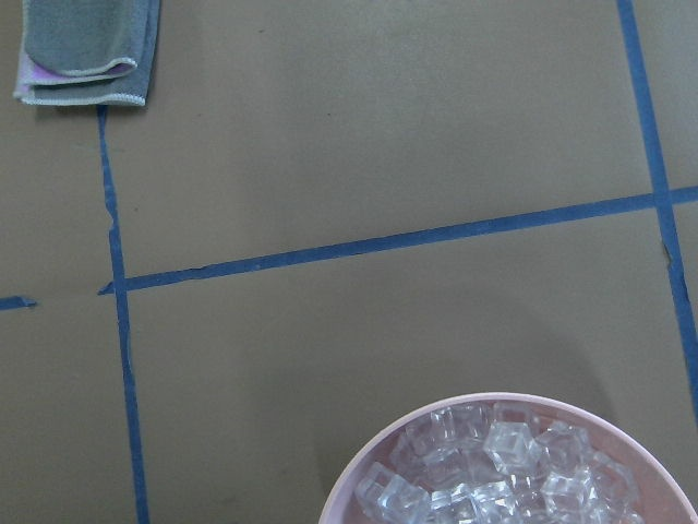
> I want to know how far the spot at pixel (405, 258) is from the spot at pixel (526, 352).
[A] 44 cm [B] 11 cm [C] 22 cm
[B] 11 cm
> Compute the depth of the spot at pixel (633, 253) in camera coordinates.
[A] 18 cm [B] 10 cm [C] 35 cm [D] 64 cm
[C] 35 cm
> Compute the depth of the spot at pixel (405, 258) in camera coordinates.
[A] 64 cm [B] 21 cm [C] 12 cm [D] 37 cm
[D] 37 cm
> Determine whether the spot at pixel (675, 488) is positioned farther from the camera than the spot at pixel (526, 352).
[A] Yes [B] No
[B] No
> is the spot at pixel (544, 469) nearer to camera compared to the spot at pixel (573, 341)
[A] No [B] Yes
[B] Yes
